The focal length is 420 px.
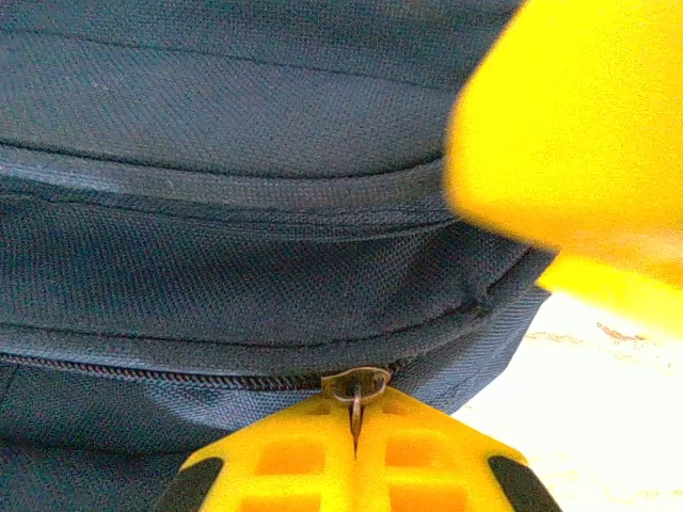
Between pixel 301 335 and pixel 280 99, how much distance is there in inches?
1.70

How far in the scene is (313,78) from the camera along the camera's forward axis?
0.075 meters

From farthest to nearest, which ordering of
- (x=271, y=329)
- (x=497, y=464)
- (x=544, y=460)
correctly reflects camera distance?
(x=544, y=460), (x=271, y=329), (x=497, y=464)

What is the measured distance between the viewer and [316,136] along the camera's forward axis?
0.071 metres

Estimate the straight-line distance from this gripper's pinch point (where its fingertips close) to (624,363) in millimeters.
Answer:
173

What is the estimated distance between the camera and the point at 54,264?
82mm

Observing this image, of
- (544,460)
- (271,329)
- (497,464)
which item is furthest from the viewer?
(544,460)

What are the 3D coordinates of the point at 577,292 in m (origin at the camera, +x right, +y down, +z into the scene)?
(0.052, 0.008, 0.093)

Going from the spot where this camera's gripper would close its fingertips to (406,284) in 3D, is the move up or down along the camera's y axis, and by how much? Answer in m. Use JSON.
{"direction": "up", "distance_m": 0.030}

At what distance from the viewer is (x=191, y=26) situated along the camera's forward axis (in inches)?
2.89

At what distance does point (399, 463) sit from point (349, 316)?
0.027m

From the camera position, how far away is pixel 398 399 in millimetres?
84

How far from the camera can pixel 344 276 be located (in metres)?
0.079

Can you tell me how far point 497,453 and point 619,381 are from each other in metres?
0.176

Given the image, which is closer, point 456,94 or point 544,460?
point 456,94

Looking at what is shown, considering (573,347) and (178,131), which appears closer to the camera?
(178,131)

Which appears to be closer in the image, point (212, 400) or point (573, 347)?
point (212, 400)

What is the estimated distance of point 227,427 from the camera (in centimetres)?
10.0

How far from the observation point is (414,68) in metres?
0.077

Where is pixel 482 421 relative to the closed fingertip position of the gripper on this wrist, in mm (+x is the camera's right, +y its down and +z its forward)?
(59, 38, 92)

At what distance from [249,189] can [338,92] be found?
2.4cm

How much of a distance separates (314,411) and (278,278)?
0.026 m

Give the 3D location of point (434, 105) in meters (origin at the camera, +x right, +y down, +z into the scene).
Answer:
(0.016, -0.027, 0.075)

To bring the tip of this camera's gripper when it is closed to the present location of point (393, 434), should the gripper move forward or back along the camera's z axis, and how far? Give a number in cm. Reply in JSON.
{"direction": "back", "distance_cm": 2.3}

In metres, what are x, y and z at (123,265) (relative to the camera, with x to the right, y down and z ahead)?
(-0.044, 0.002, 0.083)

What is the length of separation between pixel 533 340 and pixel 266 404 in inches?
5.78

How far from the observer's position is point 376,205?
70mm
